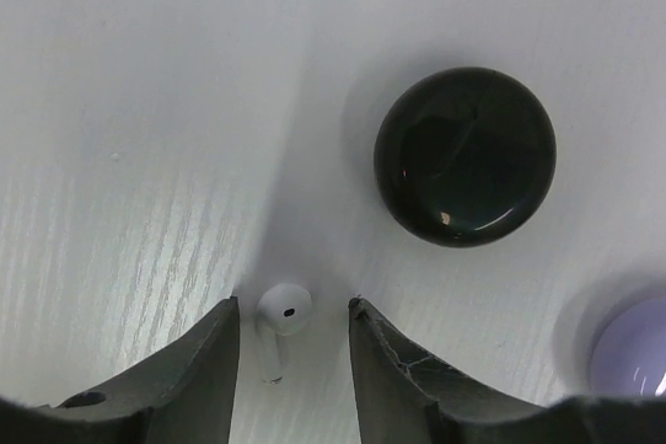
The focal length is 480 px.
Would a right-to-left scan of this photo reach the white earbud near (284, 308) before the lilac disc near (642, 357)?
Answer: No.
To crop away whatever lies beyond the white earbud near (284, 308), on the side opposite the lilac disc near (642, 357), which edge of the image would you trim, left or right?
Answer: Left.
